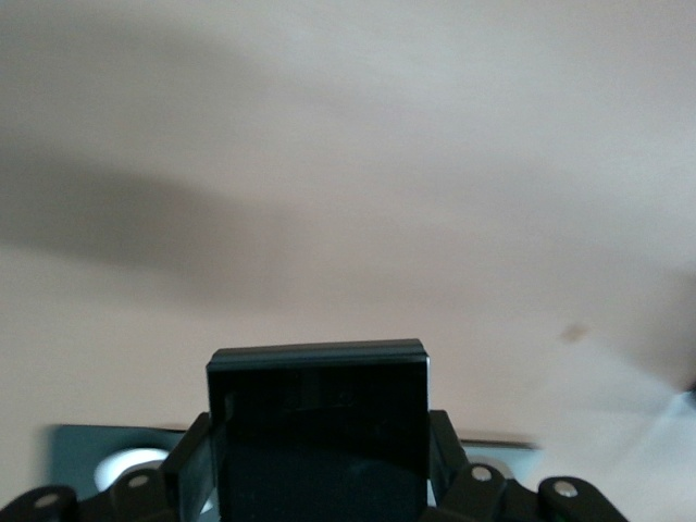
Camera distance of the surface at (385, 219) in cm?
34.6 centimetres
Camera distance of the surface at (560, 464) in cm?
60.9 centimetres
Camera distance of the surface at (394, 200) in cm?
34.0 centimetres
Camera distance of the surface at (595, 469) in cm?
64.1 centimetres
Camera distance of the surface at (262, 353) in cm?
13.6 centimetres
